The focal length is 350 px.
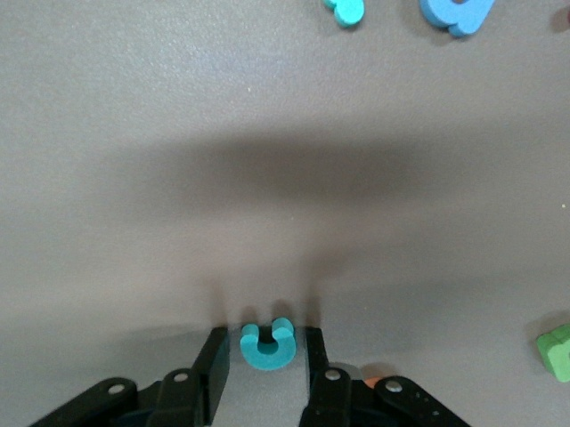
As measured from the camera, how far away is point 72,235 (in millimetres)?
137

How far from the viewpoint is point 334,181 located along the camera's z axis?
0.135 m

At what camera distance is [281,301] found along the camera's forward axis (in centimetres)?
15.1

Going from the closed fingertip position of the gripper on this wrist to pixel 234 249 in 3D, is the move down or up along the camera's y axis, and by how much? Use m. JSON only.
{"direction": "up", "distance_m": 0.049}

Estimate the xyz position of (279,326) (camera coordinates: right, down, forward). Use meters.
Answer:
(-0.004, 0.047, 0.149)

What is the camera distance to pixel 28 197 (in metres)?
0.132

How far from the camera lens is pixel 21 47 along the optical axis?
11.6 centimetres

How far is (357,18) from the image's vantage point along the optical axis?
0.111 metres

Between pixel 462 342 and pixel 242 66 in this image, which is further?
pixel 462 342

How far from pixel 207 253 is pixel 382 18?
4.30 inches

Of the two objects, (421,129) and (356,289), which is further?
(356,289)

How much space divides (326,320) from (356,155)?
0.074 metres

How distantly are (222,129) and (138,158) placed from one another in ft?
0.110

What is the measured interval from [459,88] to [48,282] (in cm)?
18.0

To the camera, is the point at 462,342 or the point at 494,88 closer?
the point at 494,88

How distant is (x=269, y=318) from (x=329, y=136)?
3.26 inches

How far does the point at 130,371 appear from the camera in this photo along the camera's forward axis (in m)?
0.159

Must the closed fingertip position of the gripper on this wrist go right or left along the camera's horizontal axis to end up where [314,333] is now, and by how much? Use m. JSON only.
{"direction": "right", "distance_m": 0.022}

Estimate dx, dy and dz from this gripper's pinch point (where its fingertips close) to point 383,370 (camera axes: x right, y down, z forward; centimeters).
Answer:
(5.6, 1.1, 0.1)

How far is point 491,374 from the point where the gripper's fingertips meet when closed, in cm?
11.2

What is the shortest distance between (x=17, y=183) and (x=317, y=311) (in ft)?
0.428

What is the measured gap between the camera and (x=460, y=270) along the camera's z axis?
0.150 metres

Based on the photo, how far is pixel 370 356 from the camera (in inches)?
6.39

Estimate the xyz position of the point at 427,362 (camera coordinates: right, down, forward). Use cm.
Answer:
(6.7, 7.0, 16.5)

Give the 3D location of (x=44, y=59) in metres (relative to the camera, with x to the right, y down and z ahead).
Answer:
(-0.083, -0.054, 0.117)
